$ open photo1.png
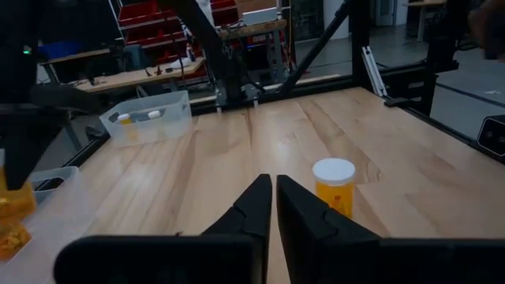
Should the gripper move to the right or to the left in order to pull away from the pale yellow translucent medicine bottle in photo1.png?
Left.
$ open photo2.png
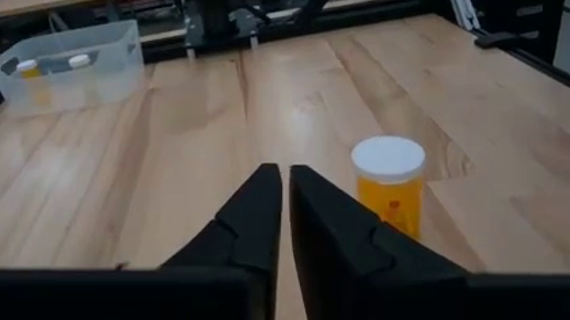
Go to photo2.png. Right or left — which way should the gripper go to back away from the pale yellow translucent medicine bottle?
Left.
